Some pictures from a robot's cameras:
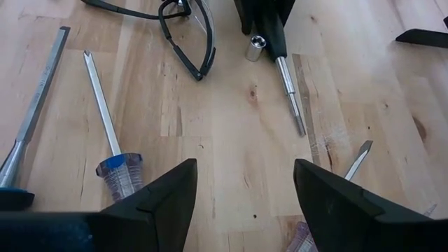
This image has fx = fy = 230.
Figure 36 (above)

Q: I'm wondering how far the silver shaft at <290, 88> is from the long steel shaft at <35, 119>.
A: around 218 mm
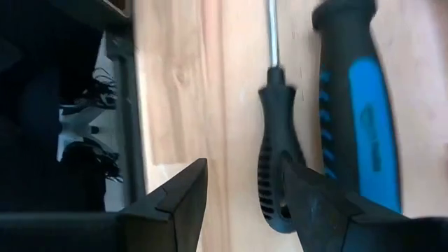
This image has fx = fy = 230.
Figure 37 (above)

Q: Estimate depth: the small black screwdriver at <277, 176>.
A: around 119 mm
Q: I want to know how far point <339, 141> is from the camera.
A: around 109 mm
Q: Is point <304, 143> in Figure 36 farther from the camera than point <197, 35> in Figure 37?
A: yes
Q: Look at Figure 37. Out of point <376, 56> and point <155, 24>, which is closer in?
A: point <376, 56>
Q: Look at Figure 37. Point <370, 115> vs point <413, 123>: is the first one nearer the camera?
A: yes
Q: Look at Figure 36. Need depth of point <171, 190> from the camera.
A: around 70 mm
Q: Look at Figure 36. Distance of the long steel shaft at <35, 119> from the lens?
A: around 169 mm
